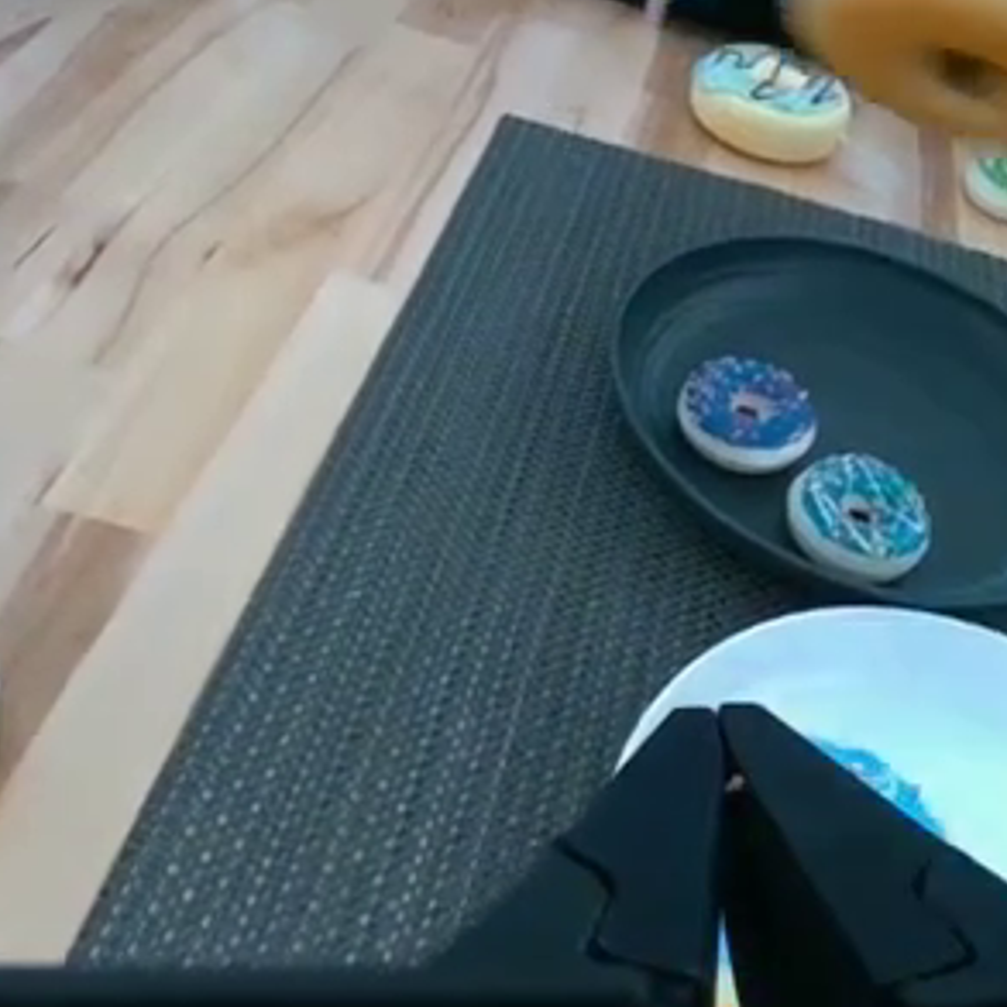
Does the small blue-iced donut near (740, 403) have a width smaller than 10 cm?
Yes

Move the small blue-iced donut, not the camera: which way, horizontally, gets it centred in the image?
left

